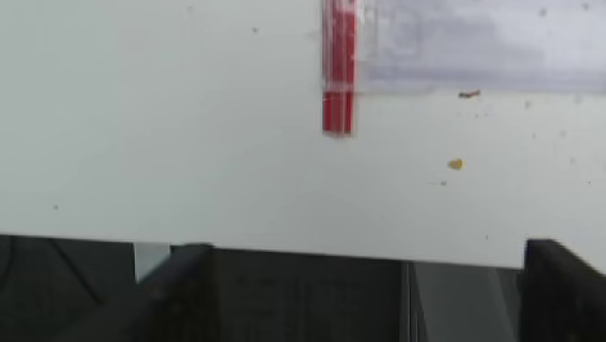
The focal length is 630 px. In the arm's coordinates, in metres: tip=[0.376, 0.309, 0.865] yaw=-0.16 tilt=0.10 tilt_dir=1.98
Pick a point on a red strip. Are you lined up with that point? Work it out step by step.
Red strip: at (334, 103)
Going straight down, the gripper lands at: (382, 136)
Offset right in the picture ≈ -0.016 m
Offset up in the picture ≈ 0.013 m
Picture right, in the arm's axes = (cos(yaw), sin(yaw)) = (cos(-0.16), sin(-0.16)) = (0.987, -0.159)
Picture up, in the arm's axes = (-sin(yaw), cos(yaw)) = (0.159, 0.987)
Move = offset right × picture right + offset up × picture up = -0.016 × (0.987, -0.159) + 0.013 × (0.159, 0.987) = (-0.014, 0.015) m
New position = tip + move = (0.376, 0.309) + (-0.014, 0.015) = (0.362, 0.324) m
Length of the move = √((-0.014)² + 0.015²) = 0.021 m
Lined up (within 0.02 m)? 0.021 ≥ 0.02, so no
